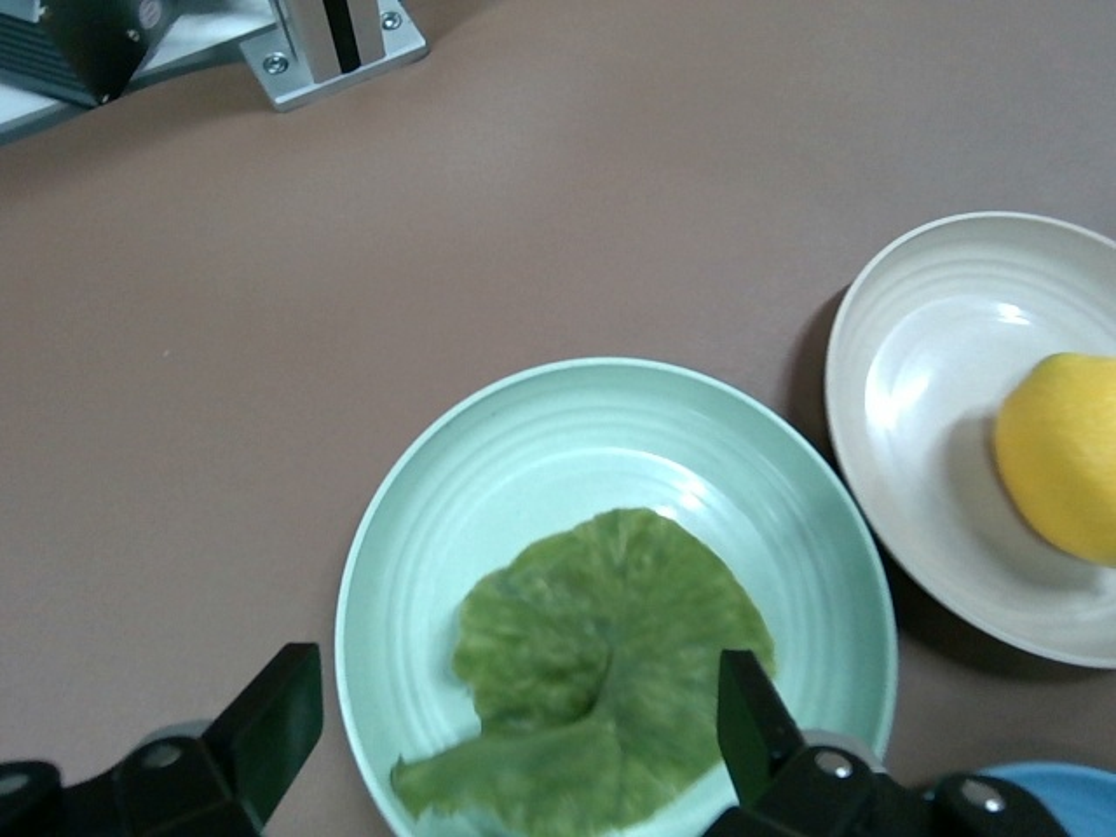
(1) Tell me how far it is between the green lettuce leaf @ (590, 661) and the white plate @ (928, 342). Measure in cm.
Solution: 21.2cm
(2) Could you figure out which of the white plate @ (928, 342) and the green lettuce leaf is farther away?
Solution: The white plate
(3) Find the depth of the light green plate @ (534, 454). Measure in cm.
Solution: 27.1cm
